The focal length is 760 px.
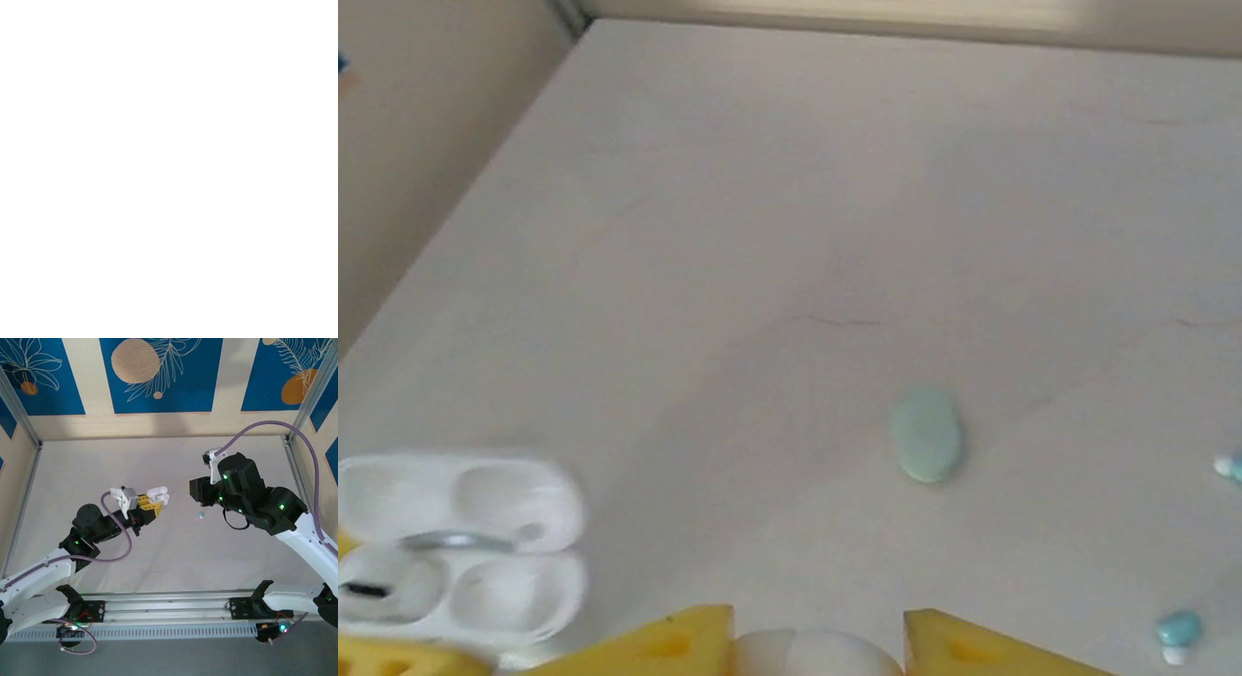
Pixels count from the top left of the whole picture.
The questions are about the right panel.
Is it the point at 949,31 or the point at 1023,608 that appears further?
the point at 949,31

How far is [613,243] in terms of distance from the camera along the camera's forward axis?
661 mm

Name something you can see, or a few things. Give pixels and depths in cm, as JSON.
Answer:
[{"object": "table", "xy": [778, 201], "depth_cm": 62.7}]

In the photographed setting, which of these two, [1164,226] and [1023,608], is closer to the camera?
[1023,608]

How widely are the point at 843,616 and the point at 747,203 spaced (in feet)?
1.137

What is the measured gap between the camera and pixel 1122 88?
57.6cm

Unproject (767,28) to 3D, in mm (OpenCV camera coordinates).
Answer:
(-23, -310, 775)

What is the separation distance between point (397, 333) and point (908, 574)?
0.511 metres

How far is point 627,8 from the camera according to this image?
0.855 meters

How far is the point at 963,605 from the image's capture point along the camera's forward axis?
418 millimetres

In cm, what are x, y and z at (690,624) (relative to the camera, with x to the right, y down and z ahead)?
(-1.1, 3.2, 8.3)

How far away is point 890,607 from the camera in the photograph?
1.413ft

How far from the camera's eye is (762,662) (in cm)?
8.3

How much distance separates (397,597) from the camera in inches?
6.45

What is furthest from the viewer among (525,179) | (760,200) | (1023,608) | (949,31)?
(525,179)

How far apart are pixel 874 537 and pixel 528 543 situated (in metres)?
0.318

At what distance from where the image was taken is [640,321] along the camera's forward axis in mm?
605

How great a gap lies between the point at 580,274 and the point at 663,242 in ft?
0.255
